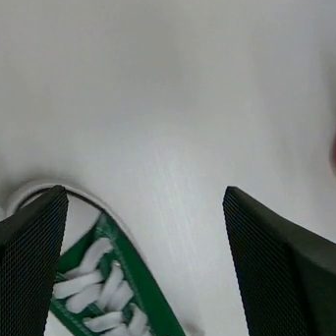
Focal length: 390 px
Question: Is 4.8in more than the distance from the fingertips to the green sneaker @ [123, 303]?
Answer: No.

